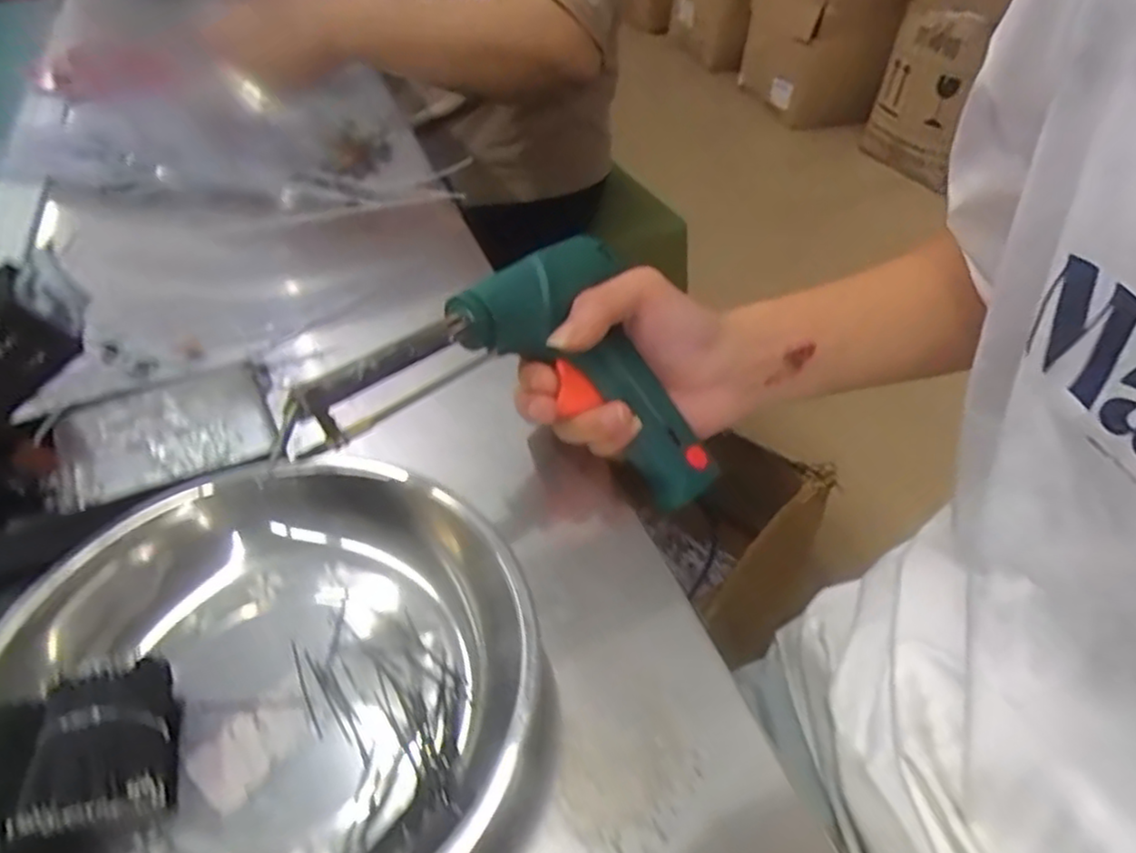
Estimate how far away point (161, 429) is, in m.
0.35
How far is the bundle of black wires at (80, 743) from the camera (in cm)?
24.1
